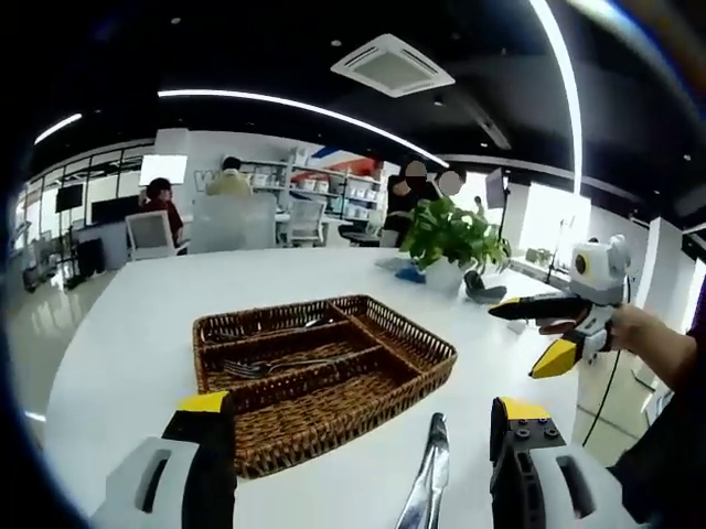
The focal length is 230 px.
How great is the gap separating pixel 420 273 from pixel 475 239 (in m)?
0.271

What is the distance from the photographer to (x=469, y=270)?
0.785 m

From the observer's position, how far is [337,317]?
0.422 metres

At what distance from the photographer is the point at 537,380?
13.48 inches

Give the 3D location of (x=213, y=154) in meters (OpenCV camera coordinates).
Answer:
(-2.762, -2.379, 3.056)

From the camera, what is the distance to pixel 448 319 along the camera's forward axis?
1.903 ft

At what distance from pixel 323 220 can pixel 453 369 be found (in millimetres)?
2778

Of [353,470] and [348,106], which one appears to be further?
[348,106]

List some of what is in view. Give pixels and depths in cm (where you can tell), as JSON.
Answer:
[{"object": "table knife", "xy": [425, 485]}, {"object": "fork", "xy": [281, 364], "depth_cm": 31.1}, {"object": "brown wicker tray", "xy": [331, 380], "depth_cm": 28.8}, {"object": "spoon", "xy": [311, 324]}, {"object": "white table", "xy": [121, 331]}, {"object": "potted plant", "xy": [441, 237], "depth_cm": 68.2}]

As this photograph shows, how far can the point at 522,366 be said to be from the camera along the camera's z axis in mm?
392

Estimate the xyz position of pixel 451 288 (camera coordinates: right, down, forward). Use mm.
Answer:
(298, 9, 764)

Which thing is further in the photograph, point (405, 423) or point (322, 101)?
point (322, 101)

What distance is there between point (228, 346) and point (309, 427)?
15.0 centimetres

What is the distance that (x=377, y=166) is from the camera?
498.6 cm

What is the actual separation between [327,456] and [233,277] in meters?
0.589

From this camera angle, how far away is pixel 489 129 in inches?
111.61

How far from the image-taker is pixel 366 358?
320 millimetres

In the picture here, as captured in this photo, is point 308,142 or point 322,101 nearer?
point 322,101
